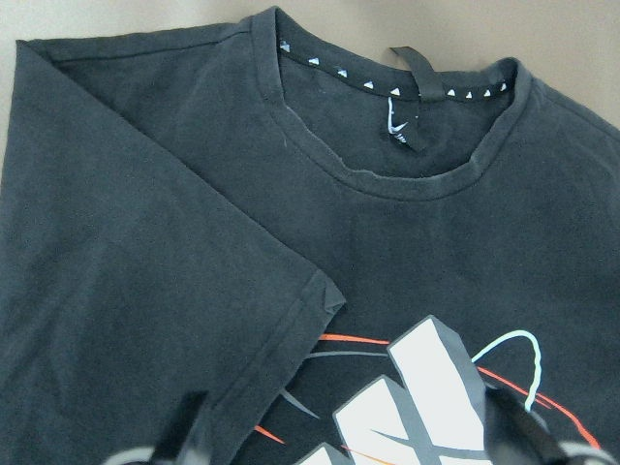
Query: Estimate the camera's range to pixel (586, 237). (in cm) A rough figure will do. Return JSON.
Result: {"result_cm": 32}
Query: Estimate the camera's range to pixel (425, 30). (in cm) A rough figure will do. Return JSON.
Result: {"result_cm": 32}
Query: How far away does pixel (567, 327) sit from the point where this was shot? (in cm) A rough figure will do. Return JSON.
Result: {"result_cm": 30}
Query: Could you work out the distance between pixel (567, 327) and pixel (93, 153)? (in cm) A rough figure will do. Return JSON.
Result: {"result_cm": 31}
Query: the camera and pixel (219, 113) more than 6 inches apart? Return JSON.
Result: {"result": true}
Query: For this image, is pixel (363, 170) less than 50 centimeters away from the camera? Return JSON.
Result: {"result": true}
